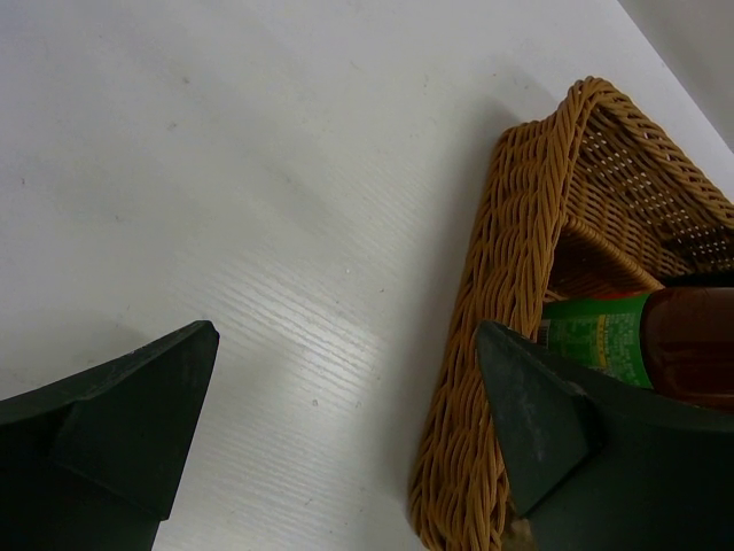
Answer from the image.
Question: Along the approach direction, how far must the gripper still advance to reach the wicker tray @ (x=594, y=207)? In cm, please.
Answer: 17.3 centimetres.

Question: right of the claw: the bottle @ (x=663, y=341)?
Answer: yes

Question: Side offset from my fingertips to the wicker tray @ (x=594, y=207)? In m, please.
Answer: 0.182 metres right, roughly.

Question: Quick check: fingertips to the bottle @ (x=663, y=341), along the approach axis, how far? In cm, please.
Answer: 2.1 centimetres ahead.

